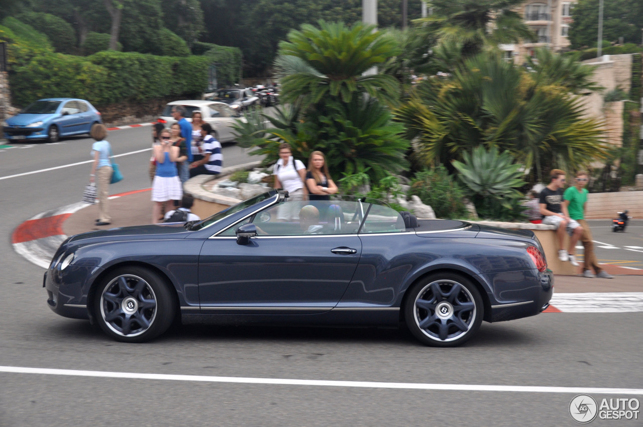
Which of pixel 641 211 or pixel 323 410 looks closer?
pixel 323 410

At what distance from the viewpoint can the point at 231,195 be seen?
11.7m

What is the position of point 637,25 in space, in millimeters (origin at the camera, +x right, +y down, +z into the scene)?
(37444, -22276, 77500)

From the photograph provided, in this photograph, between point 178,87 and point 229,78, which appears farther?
point 229,78

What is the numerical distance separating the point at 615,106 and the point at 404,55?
730 inches

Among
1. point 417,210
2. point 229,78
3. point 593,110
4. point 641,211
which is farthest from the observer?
point 229,78

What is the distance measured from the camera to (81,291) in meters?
5.73

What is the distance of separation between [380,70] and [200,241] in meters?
8.74

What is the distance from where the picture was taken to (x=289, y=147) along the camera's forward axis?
966cm

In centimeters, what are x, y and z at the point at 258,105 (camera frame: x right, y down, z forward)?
(-128, -220, 1338)

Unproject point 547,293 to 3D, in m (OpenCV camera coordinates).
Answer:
(2.08, 0.73, 6.04)

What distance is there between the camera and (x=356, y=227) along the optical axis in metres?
6.05

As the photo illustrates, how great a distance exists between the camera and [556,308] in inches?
312

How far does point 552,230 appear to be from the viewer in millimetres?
10211

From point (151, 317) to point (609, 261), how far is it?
10216mm

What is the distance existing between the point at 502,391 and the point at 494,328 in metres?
2.05

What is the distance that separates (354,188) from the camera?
34.8 ft

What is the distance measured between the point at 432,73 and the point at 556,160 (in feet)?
11.1

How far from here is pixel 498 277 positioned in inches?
232

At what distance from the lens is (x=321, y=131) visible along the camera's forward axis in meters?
11.1

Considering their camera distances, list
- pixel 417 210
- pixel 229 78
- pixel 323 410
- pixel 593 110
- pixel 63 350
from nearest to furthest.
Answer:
pixel 323 410
pixel 63 350
pixel 417 210
pixel 593 110
pixel 229 78

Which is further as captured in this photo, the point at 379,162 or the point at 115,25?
the point at 115,25

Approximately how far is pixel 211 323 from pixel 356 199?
1832 mm
